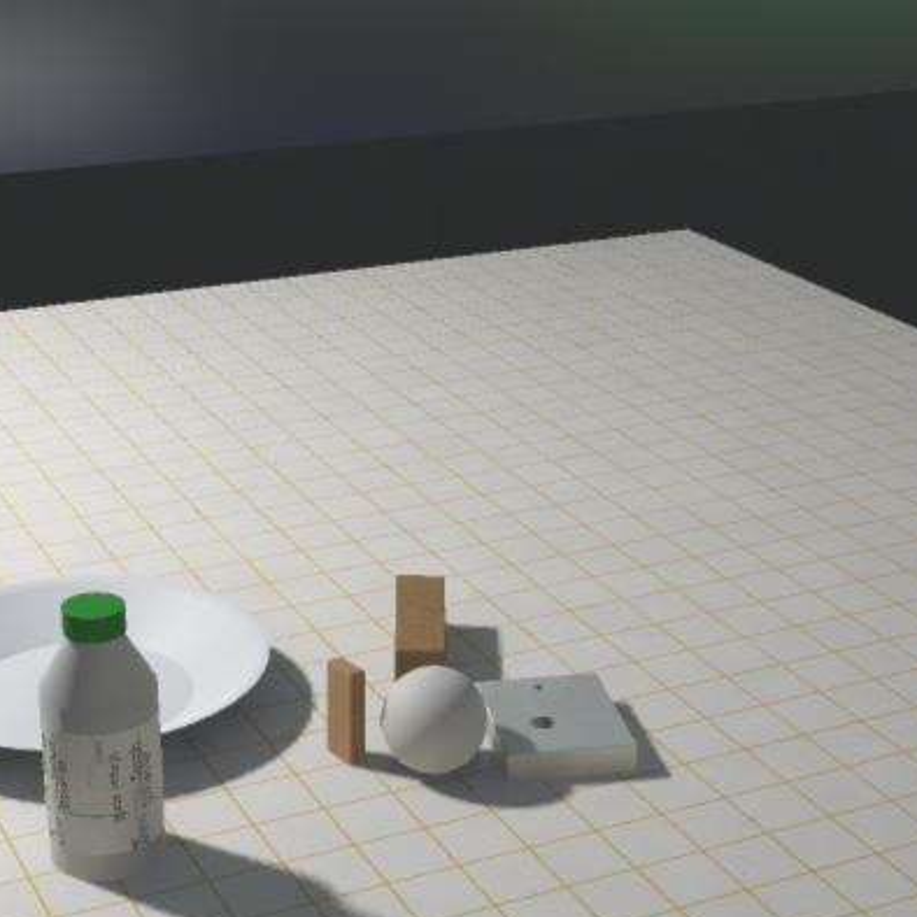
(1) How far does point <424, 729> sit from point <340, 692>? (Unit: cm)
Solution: About 5 cm
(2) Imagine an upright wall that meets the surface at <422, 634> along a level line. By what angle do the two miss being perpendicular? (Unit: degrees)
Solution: About 0 deg
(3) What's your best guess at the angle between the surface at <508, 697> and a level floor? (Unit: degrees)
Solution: About 0 deg
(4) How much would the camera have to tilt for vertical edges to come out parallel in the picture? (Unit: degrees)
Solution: About 21 deg
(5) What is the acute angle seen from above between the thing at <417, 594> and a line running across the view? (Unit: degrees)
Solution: About 89 deg
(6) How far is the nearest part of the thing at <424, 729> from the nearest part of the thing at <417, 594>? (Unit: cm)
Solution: About 5 cm
